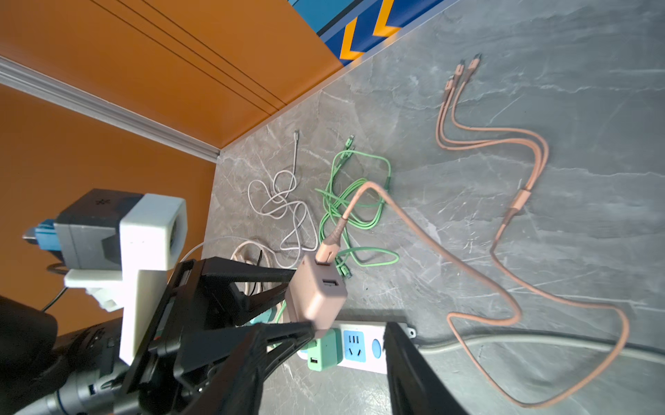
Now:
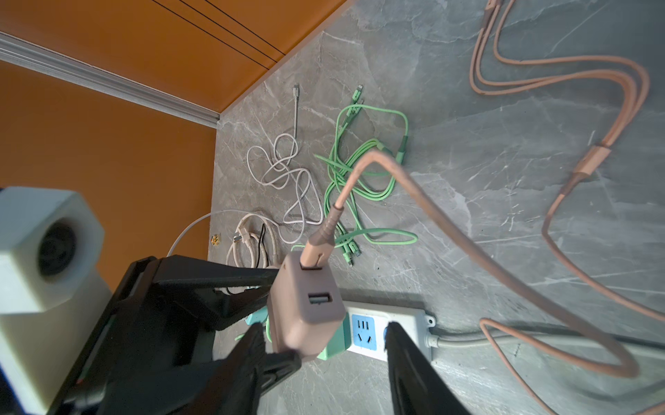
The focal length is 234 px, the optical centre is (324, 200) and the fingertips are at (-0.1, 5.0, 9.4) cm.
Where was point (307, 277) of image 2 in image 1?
[321, 269]
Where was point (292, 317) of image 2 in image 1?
[310, 295]
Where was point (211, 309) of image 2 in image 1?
[238, 303]
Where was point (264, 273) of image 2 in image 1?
[284, 272]
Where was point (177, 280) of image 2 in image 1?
[220, 274]
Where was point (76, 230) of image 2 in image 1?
[178, 225]
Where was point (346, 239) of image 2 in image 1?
[339, 262]
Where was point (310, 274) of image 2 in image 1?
[322, 268]
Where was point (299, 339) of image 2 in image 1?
[315, 310]
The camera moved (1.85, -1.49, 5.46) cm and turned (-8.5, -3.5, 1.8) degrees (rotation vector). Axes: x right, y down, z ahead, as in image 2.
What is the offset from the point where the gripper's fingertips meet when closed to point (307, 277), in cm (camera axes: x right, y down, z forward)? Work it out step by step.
Match in image 1: (321, 269)
Lens distortion: small
Without the rotation = (321, 269) rotated by (8.5, 3.5, -1.8) degrees = (337, 232)
Shift in y = 232 - 277 = -45 px
Pixels from centre = 232 - 200 = 32 px
Depth = (focal length · move down - pixels from centre · move ahead) / shift = (234 · (-1.49) - 32 · 5.46) / (-45) = (-348.66 - 174.72) / (-45) = -523.38 / (-45) = 11.6 cm
Right of the camera ≈ -0.8 cm
Down from the camera ≈ 3.6 cm
From the fingertips = (right, down, depth) - fingertips = (-0.8, 3.6, 11.6) - (-0.1, 5.0, 9.4) = (-0.7, -1.4, 2.2) cm
Between the fingers? no
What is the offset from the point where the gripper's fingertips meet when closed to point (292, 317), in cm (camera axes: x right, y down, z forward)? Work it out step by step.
Match in image 1: (310, 295)
Lens distortion: small
Without the rotation = (310, 295) rotated by (8.5, 3.5, -1.8) degrees = (327, 257)
Shift in y = 257 - 317 = -60 px
Pixels from centre = 257 - 200 = 57 px
Depth = (focal length · move down - pixels from centre · move ahead) / shift = (234 · (-1.49) - 57 · 5.46) / (-60) = (-348.66 - 311.22) / (-60) = -659.88 / (-60) = 11.0 cm
Right of the camera ≈ -1.5 cm
Down from the camera ≈ 5.2 cm
From the fingertips = (right, down, depth) - fingertips = (-1.5, 5.2, 11.0) - (-0.1, 5.0, 9.4) = (-1.4, 0.2, 1.6) cm
Between the fingers? maybe
